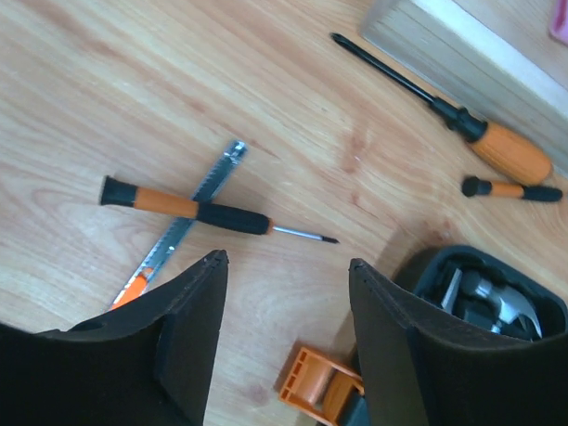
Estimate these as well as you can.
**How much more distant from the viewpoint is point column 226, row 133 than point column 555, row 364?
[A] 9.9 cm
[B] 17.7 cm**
[B] 17.7 cm

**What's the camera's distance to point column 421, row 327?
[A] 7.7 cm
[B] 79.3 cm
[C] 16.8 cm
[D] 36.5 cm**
[A] 7.7 cm

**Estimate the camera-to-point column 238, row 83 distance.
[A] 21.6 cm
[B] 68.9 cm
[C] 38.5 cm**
[A] 21.6 cm

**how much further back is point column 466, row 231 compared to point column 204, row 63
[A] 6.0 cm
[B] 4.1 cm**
[A] 6.0 cm

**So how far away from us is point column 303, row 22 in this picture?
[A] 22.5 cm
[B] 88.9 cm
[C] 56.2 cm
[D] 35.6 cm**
[A] 22.5 cm

